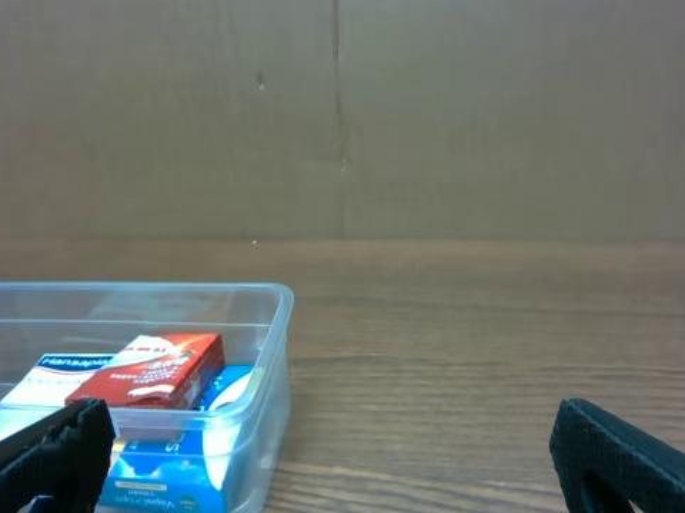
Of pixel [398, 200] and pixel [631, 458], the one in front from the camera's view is pixel [631, 458].
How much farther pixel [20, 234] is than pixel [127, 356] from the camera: 16.1 inches.
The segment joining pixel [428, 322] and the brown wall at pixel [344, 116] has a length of 11.4 inches.
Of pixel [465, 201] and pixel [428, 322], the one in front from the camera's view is pixel [428, 322].
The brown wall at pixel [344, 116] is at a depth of 23.2 inches.
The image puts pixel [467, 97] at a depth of 22.0 inches.
